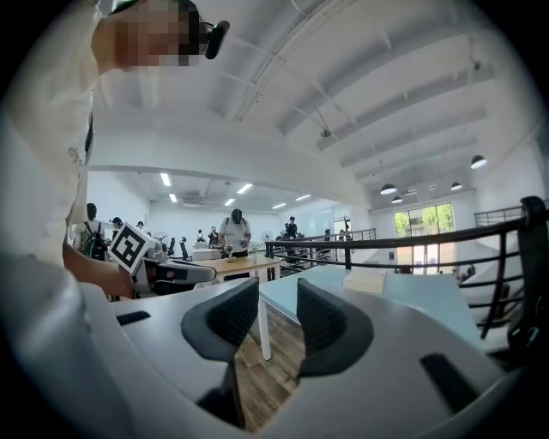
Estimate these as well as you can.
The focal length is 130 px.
Q: What's the distance to pixel <328, 122> from the camera position?
A: Looks like 8.7 ft.
Q: how far past pixel <308, 186> is pixel <366, 190>, depth-wise
A: About 9.0 ft further away.
Q: Between pixel <385, 204> and pixel <327, 135>, how far is it?
A: roughly 17.8 ft
Q: What's the depth of pixel <171, 170> in this frame?
A: About 5.2 ft.
Q: Which one is more in the foreground, pixel <359, 120> or pixel <385, 204>?
A: The nearer one is pixel <359, 120>.
Q: what depth is pixel <327, 135> at
A: It's about 6.7 ft away.
